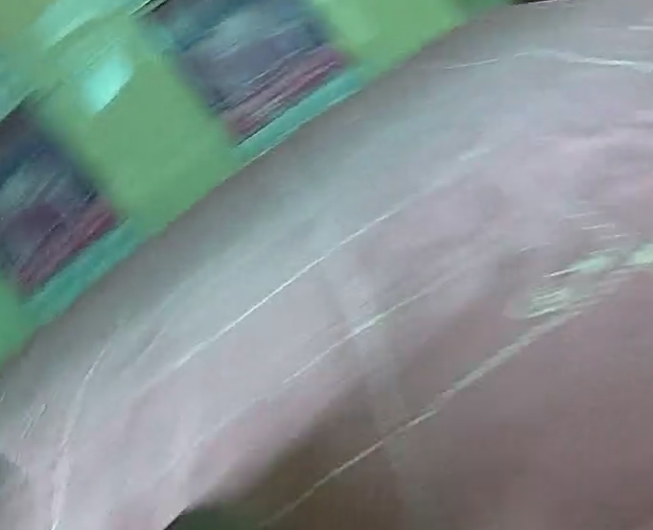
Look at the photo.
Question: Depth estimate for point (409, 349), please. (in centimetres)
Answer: 41.5 centimetres.

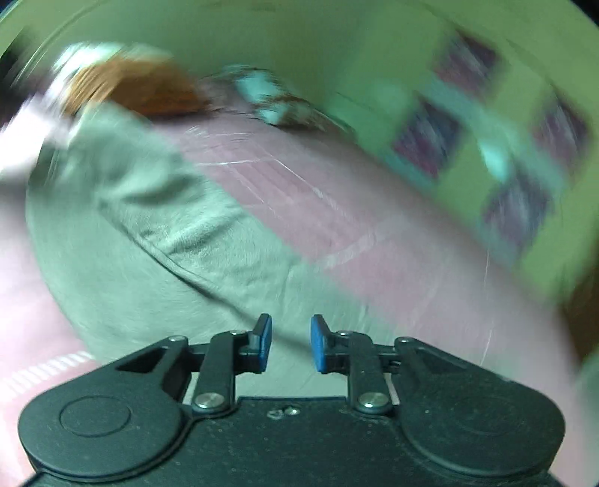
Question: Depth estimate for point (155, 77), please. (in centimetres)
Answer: 54.4 centimetres.

